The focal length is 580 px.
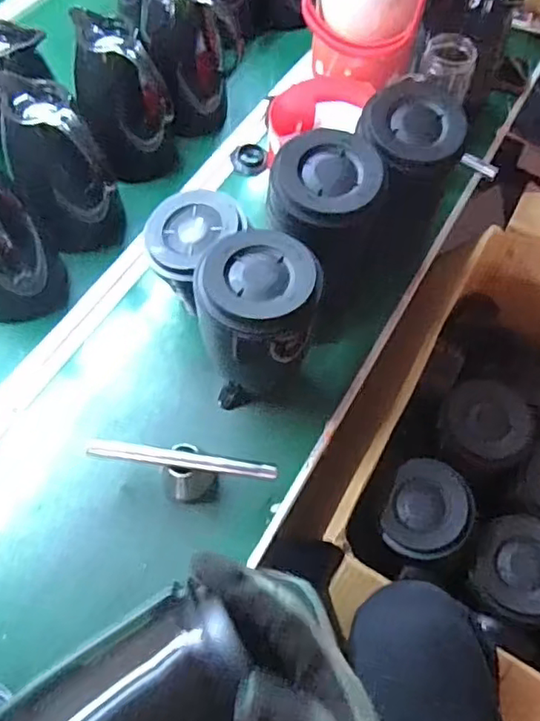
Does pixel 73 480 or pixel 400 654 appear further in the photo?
pixel 73 480

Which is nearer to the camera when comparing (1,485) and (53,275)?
(1,485)

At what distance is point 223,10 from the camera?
0.837 m

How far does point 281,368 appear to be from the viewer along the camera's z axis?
706 millimetres

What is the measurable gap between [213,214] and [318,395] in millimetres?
244

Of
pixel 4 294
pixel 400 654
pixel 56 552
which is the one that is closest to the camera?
pixel 400 654

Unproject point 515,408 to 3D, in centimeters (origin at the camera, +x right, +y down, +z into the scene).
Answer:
(32.8, 6.4, 77.5)

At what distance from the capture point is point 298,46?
104.7 cm

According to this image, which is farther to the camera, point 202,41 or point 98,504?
point 202,41

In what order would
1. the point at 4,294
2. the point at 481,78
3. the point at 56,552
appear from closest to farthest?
the point at 56,552 < the point at 4,294 < the point at 481,78

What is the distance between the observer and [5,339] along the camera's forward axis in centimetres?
74.9

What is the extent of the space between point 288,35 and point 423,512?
851 mm

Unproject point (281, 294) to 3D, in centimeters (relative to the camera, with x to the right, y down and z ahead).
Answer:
(1.1, -6.3, 55.5)

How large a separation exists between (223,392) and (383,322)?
22.8 centimetres

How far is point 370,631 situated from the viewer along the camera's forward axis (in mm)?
549

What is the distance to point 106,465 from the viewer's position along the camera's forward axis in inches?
26.31

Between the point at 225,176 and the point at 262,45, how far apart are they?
32.8 cm

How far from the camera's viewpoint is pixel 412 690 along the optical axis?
1.669ft

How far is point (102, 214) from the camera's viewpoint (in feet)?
2.614

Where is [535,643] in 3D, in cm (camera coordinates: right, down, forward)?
(31.8, 33.9, 69.6)

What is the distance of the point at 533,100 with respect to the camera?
4.141 feet

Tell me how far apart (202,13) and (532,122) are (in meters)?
0.812

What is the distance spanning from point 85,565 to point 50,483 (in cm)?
10.3
